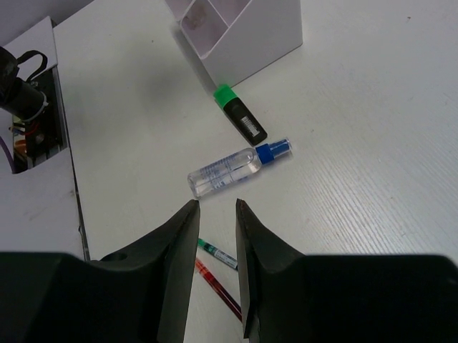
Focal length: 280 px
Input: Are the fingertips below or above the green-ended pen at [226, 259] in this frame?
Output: above
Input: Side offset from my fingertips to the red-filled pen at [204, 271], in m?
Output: 0.023m left
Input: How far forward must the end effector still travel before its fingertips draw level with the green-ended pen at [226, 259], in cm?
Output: 4.5cm
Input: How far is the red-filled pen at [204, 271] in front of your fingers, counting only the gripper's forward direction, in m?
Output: 0.036m
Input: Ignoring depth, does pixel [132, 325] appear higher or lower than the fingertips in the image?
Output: lower
